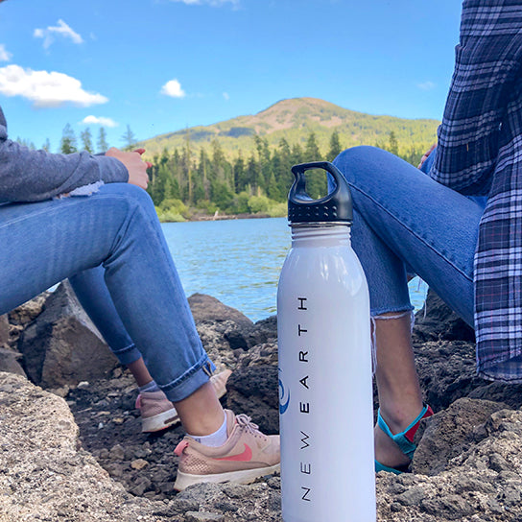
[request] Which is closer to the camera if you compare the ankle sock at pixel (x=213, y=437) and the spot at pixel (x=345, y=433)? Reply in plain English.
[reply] The spot at pixel (x=345, y=433) is closer.
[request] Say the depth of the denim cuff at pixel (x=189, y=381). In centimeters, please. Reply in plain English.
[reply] It's about 139 cm away.
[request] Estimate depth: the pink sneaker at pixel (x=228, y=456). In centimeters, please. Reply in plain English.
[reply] Estimated at 144 cm.
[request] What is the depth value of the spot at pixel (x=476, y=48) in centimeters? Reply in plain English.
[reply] 121 cm.
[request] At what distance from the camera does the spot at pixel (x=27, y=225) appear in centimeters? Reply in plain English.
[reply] Somewhere near 133 cm.
